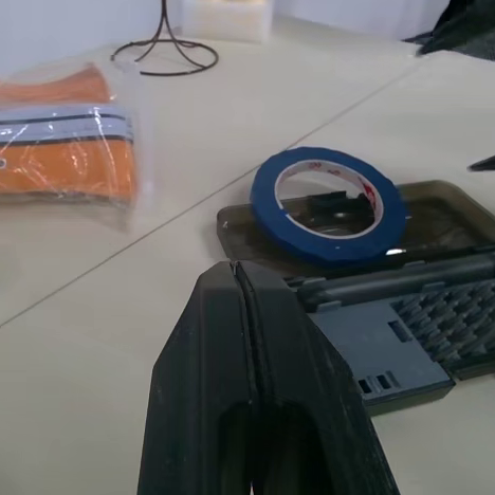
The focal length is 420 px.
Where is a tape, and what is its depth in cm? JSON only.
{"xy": [280, 214], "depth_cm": 29.1}
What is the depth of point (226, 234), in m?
0.294
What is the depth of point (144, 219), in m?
0.317
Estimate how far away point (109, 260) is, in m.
0.284
